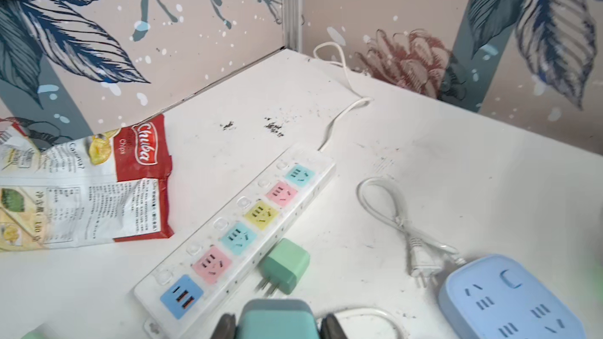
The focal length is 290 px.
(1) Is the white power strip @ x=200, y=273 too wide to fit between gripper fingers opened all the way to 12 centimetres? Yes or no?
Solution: no
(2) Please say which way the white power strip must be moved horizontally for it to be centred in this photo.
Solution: right
